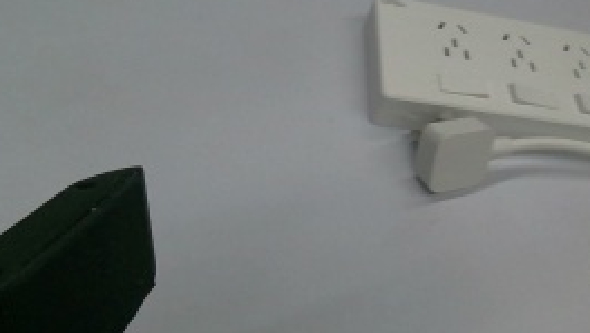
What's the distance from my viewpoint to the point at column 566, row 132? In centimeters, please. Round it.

Its depth is about 27cm.

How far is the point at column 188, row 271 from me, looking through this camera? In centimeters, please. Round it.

I'd say 22cm.

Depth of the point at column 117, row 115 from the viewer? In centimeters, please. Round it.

Depth: 26cm.

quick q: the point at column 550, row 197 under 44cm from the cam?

yes

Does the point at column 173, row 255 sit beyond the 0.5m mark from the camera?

no

